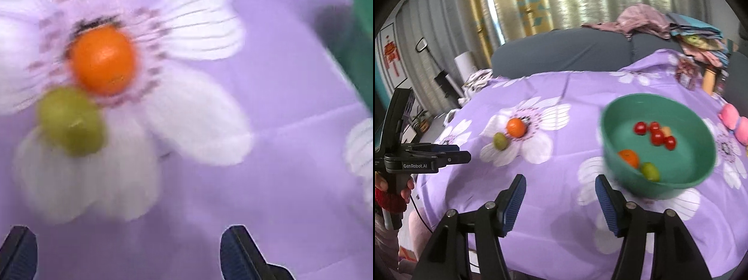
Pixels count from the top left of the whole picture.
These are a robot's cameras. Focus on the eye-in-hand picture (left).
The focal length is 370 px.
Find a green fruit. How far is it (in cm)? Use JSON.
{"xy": [72, 123], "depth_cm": 20.1}
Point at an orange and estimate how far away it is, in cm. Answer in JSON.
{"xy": [103, 58], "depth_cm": 22.1}
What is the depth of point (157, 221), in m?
0.208
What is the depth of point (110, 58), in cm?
22.2
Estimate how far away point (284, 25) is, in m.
0.291
